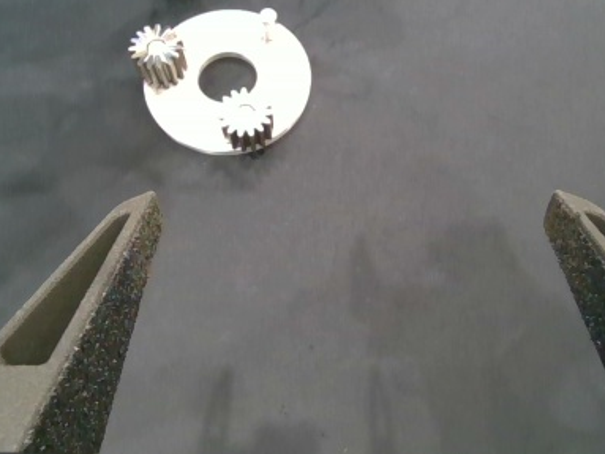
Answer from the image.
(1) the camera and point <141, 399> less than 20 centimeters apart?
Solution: No
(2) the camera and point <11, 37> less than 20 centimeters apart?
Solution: No
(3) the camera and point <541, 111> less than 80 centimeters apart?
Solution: Yes
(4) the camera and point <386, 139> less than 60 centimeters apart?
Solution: Yes
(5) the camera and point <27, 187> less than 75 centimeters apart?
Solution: Yes
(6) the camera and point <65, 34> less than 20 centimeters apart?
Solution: No
